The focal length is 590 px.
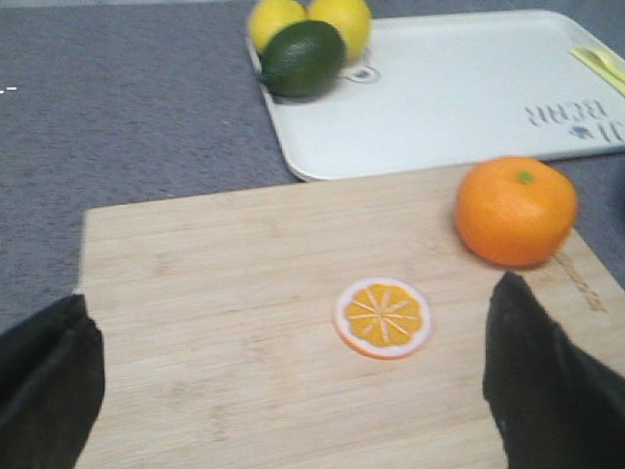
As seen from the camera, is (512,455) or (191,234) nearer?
(512,455)

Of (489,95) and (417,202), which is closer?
(417,202)

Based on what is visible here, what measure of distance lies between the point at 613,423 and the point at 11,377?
75 millimetres

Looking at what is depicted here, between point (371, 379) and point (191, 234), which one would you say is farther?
point (191, 234)

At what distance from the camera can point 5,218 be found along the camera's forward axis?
41.5cm

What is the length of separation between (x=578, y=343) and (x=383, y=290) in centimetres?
11.4

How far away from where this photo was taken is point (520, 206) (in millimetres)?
357

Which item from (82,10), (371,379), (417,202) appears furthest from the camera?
(82,10)

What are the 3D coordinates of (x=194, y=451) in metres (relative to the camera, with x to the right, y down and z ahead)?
(-0.057, 0.104, 0.290)

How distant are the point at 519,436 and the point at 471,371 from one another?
0.809ft

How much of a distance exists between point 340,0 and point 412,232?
10.64 inches

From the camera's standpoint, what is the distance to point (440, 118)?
531mm

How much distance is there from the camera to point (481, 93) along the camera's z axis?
56.6 centimetres

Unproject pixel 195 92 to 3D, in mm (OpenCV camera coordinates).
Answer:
(-108, -131, 546)

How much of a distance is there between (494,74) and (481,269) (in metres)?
0.288

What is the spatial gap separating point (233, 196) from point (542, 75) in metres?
0.363

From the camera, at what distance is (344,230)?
0.403 metres

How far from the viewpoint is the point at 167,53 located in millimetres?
597

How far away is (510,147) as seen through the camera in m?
0.504

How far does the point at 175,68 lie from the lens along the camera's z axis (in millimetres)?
575

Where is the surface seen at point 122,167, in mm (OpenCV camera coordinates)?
(-148, -52, 462)

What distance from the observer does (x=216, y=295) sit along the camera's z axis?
1.174 ft

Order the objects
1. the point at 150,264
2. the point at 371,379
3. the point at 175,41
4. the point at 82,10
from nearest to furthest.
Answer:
1. the point at 371,379
2. the point at 150,264
3. the point at 175,41
4. the point at 82,10
